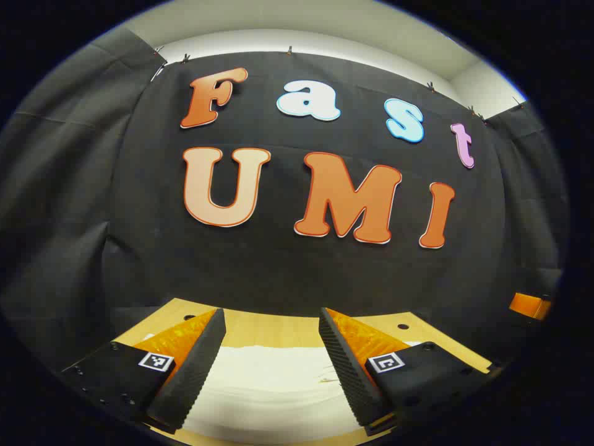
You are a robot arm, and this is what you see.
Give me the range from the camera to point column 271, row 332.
57.7 cm
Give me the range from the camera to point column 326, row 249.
69.9 cm
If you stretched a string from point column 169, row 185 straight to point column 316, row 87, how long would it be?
76.2 cm
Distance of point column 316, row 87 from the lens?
65.3 cm
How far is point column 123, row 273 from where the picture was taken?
54.0 cm
